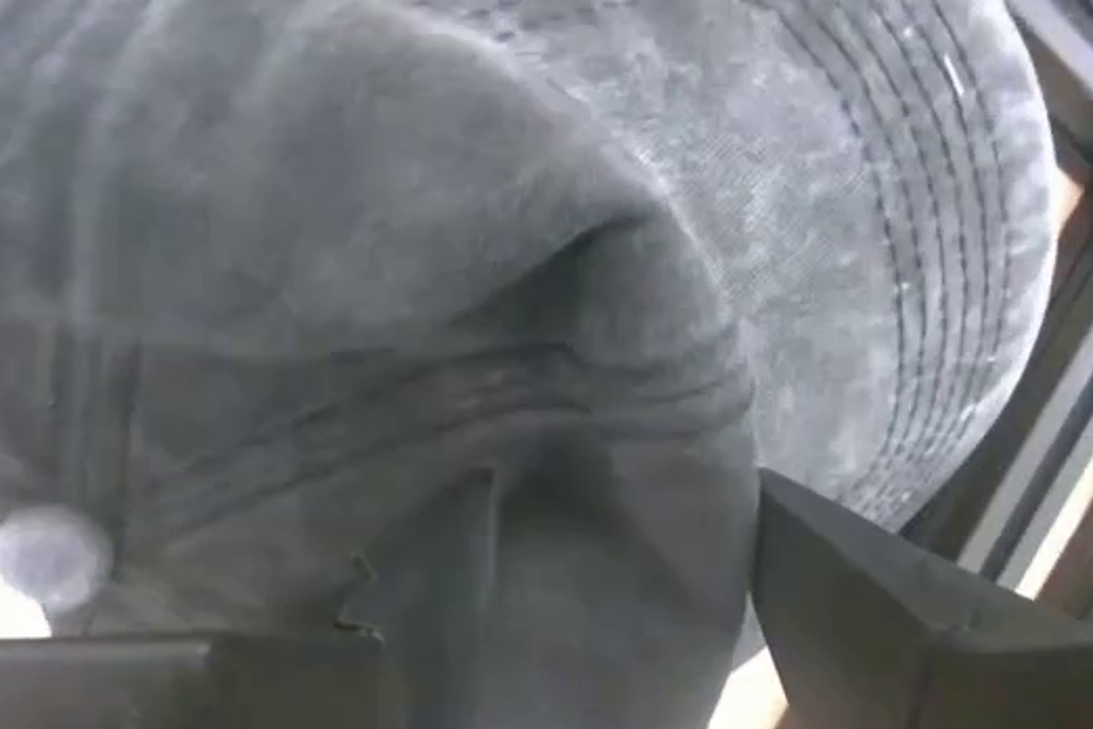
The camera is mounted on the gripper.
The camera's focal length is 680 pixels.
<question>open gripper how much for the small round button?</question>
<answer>1.8 cm</answer>
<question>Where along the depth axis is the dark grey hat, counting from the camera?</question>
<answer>9.8 cm</answer>
